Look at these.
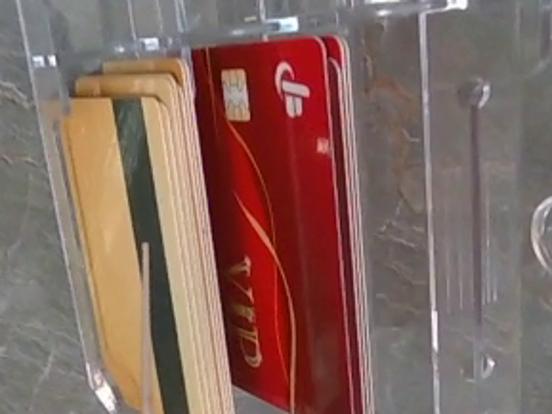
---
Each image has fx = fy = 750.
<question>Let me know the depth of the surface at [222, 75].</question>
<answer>Maybe 16.5 cm.</answer>
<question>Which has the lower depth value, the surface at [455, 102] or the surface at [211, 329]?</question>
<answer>The surface at [211, 329], I think.</answer>
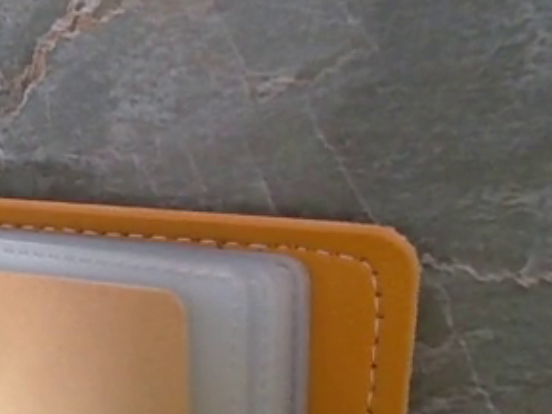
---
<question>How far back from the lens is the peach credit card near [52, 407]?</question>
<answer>The peach credit card near [52, 407] sits about 9.1 cm away.</answer>
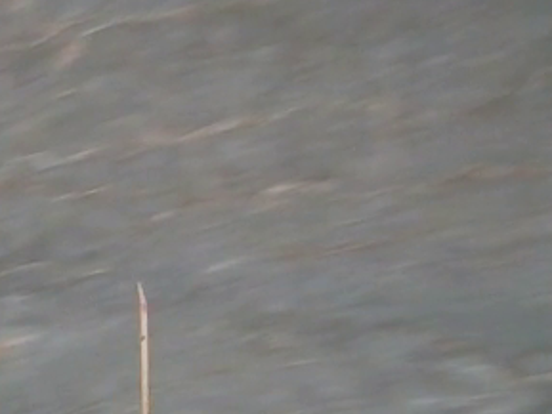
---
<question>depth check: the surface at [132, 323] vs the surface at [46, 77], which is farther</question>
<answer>The farther one is the surface at [46, 77].</answer>
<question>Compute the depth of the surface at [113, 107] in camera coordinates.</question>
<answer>About 37.8 cm.</answer>
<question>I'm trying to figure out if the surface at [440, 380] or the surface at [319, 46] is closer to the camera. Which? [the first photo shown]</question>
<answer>It's the surface at [319, 46].</answer>
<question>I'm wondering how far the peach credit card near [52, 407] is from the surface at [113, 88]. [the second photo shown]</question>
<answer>~4.1 cm</answer>
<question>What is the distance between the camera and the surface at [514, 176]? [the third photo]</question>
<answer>Looks like 33.7 cm.</answer>
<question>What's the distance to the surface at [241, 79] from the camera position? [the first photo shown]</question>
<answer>The depth is 16.1 cm.</answer>
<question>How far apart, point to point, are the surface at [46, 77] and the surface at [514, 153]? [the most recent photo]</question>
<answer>It's about 23.3 cm.</answer>
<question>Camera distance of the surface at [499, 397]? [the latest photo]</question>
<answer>The depth is 30.5 cm.</answer>
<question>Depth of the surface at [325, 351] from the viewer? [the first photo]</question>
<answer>It's 15.9 cm away.</answer>
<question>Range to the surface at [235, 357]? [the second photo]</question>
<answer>Somewhere near 8.4 cm.</answer>
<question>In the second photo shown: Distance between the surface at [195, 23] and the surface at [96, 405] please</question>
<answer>Roughly 4.8 cm in a straight line.</answer>
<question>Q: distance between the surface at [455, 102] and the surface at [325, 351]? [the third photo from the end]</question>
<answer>roughly 10.9 cm</answer>
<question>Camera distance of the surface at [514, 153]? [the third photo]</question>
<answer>It's about 34.1 cm away.</answer>
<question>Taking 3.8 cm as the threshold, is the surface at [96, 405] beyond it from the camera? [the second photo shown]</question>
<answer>yep</answer>
